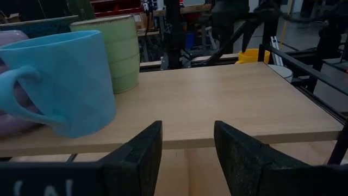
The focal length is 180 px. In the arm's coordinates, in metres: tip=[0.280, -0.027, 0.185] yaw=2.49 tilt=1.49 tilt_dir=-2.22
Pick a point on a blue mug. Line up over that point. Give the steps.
Blue mug: at (71, 81)
Going straight down, the gripper lands at: (194, 181)
Gap right in the image ≈ -0.102 m
Gap up in the image ≈ 0.060 m
Image right, in the arm's axes = (cos(yaw), sin(yaw)) = (cos(2.49), sin(2.49)) = (-0.795, 0.606)
Image up, in the arm's axes = (-sin(yaw), cos(yaw)) = (-0.606, -0.795)
Move = gap right * image right + gap up * image up = -0.102 * (-0.795, 0.606) + 0.060 * (-0.606, -0.795) = (0.045, -0.110) m
Goal = tip + move = (0.280, -0.027) + (0.045, -0.110) = (0.325, -0.137) m
Distance to move = sqrt(0.045^2 + (-0.110)^2) = 0.119 m
Already lined up (within 0.02 m)? 0.119 >= 0.02, so no
